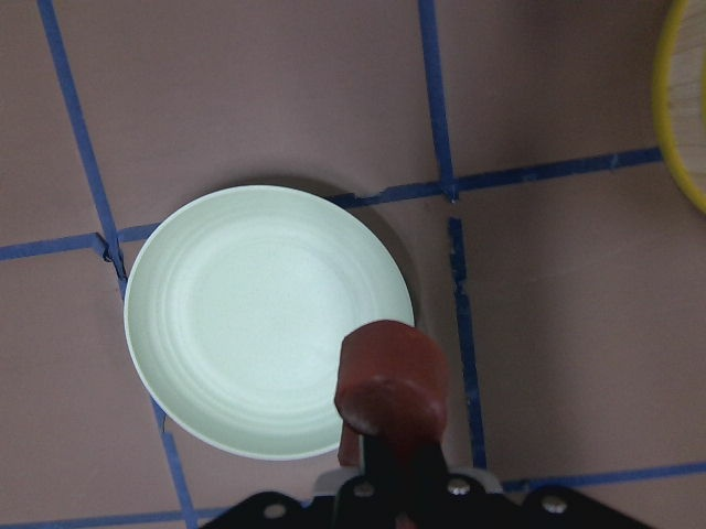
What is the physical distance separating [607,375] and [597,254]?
0.100 meters

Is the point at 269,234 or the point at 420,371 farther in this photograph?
the point at 269,234

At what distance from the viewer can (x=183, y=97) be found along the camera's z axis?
1.176ft

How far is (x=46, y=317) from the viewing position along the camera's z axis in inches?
16.21

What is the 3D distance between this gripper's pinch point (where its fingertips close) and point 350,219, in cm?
21.9

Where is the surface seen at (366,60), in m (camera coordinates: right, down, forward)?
(0.006, -0.138, 0.345)

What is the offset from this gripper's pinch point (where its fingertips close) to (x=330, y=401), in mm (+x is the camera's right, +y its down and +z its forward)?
(-33, 49, 235)

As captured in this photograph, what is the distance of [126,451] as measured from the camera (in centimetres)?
44.4

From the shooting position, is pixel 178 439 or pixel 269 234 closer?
pixel 269 234

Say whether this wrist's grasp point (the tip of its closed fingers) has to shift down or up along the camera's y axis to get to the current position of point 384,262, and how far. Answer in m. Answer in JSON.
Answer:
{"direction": "up", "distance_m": 0.059}

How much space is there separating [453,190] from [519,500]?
0.866ft

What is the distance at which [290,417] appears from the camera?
39.8cm

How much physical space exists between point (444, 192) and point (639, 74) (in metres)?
0.149

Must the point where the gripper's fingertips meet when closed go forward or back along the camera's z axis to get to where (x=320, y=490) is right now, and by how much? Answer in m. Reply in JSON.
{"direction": "back", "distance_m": 0.037}

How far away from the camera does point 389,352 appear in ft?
0.534

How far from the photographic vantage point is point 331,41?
0.343 meters

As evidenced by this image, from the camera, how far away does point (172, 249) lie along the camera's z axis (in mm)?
367

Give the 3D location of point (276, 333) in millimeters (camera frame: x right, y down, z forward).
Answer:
(-63, 54, 397)

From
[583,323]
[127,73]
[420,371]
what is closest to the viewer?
[420,371]

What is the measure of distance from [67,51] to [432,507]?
384mm

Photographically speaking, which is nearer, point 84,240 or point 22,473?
point 84,240

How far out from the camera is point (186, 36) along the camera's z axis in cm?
34.8

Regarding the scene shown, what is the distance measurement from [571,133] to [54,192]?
37.8 cm

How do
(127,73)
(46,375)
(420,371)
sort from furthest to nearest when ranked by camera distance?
(46,375) → (127,73) → (420,371)

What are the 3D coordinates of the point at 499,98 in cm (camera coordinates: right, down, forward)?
(9.6, -11.2, 34.7)

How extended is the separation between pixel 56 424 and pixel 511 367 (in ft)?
1.269

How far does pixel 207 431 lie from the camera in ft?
1.266
